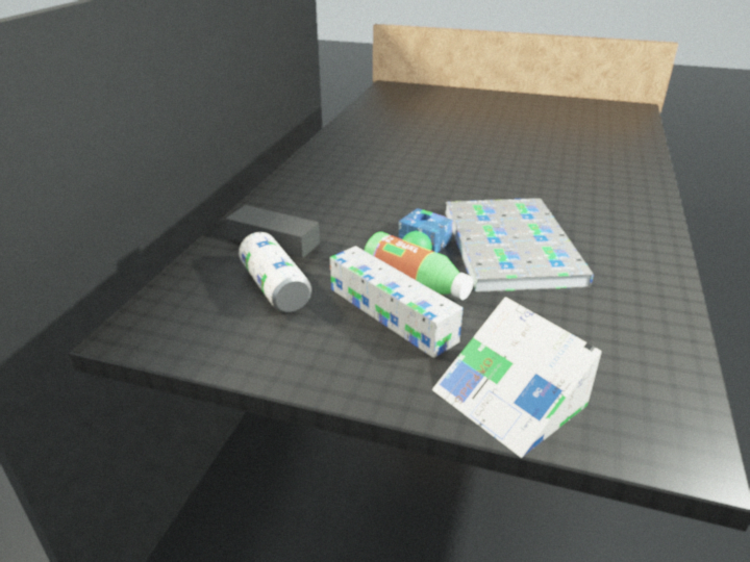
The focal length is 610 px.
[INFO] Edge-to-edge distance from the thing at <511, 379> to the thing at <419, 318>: 3.6 cm
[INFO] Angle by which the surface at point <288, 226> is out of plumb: 90 degrees
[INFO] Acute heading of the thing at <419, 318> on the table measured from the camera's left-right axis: 48 degrees
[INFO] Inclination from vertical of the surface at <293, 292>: 0 degrees
